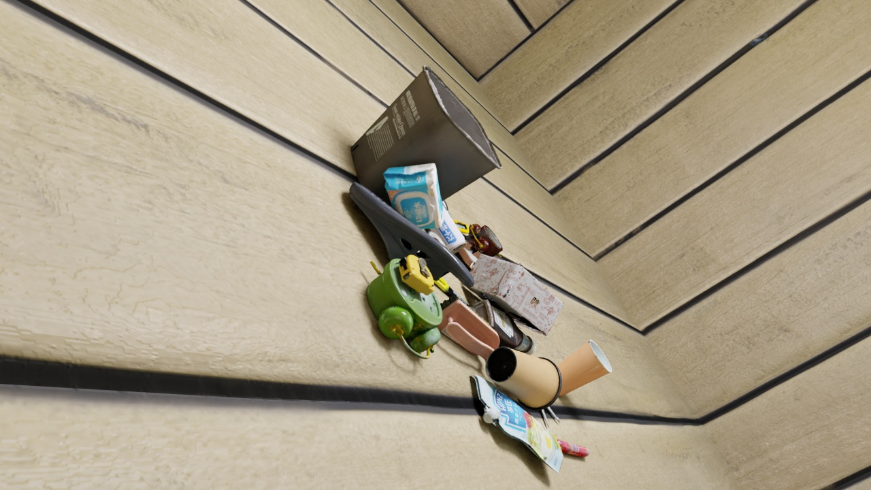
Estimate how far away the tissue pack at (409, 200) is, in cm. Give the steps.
Opposite edges: (423, 164), (423, 229)
Real span across the view: about 11.7 cm
Span in pixels = 229 - 164 = 65 px
Focal length: about 620 px
Distance from the camera = focal length * real span / span in pixels = 620 * 11.7 / 65 = 111.6 cm
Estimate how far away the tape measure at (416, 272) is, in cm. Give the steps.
Opposite edges: (416, 256), (416, 292)
Real span across the view: about 5.2 cm
Span in pixels = 292 - 256 = 36 px
Distance from the camera = focal length * real span / span in pixels = 620 * 5.2 / 36 = 89.6 cm
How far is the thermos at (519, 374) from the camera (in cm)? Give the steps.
Opposite edges: (485, 367), (561, 388)
Real span across the view: about 13.2 cm
Span in pixels = sqrt((561 - 485)^2 + (388 - 367)^2) = 79 px
Distance from the camera = focal length * real span / span in pixels = 620 * 13.2 / 79 = 103.6 cm
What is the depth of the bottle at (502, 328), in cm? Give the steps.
Opposite edges: (479, 300), (531, 353)
Real span across the view: about 14.6 cm
Span in pixels = sqrt((531 - 479)^2 + (353 - 300)^2) = 74 px
Distance from the camera = focal length * real span / span in pixels = 620 * 14.6 / 74 = 122.3 cm
